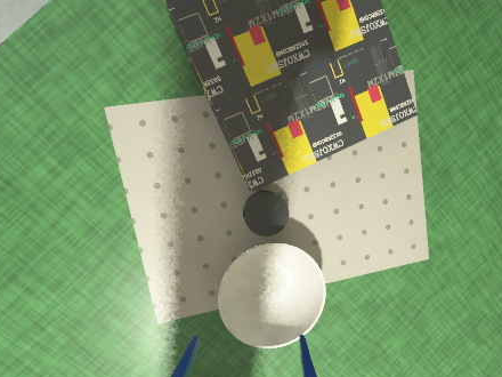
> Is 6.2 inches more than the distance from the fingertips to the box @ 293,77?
Nope
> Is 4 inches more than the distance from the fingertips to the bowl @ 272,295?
Nope
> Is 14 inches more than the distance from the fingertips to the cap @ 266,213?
Yep
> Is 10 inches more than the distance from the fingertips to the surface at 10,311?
Nope
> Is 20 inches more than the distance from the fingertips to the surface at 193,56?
Yep
